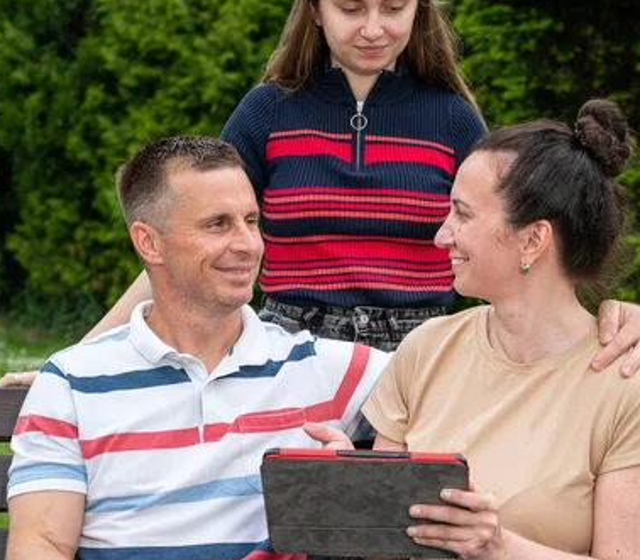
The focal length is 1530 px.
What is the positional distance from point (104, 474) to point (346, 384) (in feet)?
1.73

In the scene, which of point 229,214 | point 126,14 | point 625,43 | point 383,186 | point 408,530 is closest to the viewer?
point 408,530

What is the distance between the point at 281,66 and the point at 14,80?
12192 millimetres

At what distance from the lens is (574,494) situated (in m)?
2.69

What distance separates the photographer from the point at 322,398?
3027 millimetres

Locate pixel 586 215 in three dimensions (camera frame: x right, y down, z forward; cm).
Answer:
(50, -12, 284)

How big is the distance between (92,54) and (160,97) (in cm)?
105

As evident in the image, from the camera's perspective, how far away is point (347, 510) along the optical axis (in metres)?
2.51

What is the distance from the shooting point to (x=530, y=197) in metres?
2.82

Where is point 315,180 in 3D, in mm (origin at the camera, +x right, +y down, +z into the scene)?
(-10, -234, 3587)

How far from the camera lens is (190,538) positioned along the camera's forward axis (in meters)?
2.82

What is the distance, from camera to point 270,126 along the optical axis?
367cm

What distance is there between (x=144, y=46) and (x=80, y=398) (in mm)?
12102

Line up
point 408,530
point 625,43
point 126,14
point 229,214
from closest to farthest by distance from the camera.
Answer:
point 408,530 → point 229,214 → point 625,43 → point 126,14

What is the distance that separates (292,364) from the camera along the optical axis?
301 centimetres

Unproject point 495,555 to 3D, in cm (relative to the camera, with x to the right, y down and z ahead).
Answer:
(29, 46, 252)

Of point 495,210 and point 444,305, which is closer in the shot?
point 495,210

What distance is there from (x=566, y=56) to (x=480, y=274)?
625 cm

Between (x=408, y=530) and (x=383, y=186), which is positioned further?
(x=383, y=186)

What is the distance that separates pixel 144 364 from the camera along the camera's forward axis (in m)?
2.93

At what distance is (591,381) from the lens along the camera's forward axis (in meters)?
2.75

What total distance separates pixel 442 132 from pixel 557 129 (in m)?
0.78

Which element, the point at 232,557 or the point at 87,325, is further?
the point at 87,325
